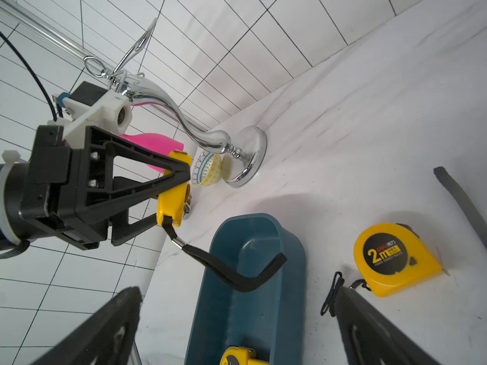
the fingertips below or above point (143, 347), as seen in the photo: Above.
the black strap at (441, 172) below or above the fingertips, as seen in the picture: Above.
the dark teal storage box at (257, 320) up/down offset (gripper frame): 8.5 inches down.
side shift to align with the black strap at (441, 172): 7.5 inches right.
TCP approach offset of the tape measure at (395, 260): 2.9 inches.
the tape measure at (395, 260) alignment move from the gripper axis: 5.5 inches right and 2.1 inches down.
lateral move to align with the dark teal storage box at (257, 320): 1.0 inches right.
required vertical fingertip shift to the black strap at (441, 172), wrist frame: 0.4 inches up.
